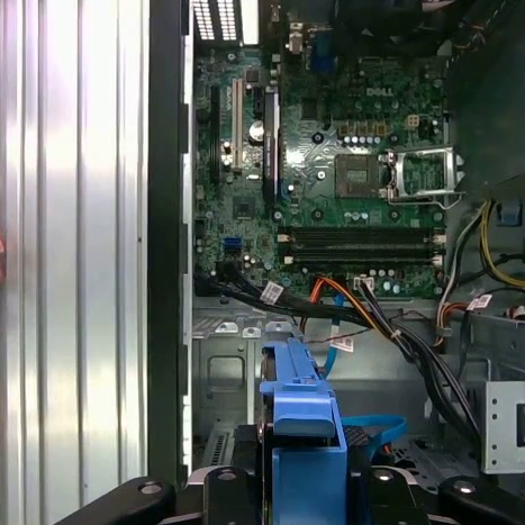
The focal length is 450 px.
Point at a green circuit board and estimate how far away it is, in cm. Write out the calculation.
Pixel: (362, 111)
Endpoints: (315, 275), (323, 74)
Size in pixels = √((323 − 315)² + (275 − 74)²) = 201 px
Real size ≈ 19.7 cm
Distance from the camera = focal length × real size ÷ size in pixels = 450 × 19.7 ÷ 201 = 44.1 cm
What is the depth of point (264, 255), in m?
0.430
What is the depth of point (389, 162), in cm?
43.0
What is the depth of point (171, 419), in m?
0.273
